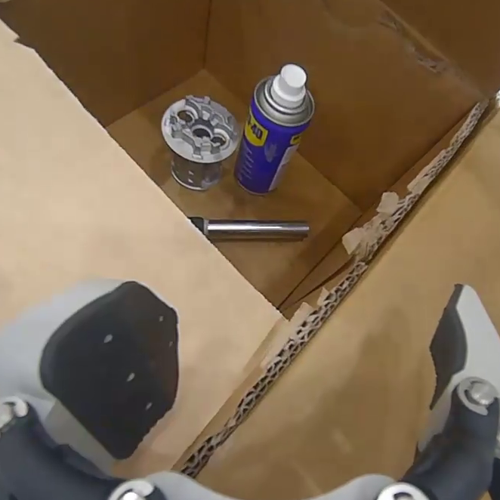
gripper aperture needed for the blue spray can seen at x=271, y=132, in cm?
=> Probably around 4.1 cm.
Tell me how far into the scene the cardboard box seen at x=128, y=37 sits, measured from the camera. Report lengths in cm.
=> Depth: 27.2 cm.
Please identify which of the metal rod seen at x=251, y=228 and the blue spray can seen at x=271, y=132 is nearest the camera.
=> The blue spray can is nearer.
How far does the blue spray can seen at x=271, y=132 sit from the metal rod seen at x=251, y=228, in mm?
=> 81 mm
